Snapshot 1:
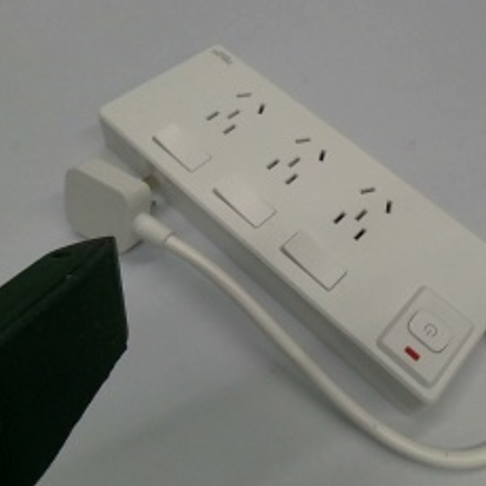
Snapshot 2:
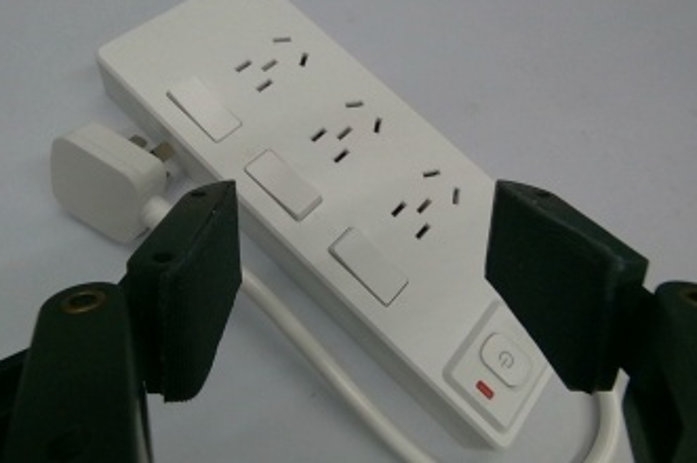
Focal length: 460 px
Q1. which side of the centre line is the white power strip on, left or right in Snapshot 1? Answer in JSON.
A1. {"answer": "right"}

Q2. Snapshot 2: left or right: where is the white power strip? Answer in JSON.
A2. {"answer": "left"}

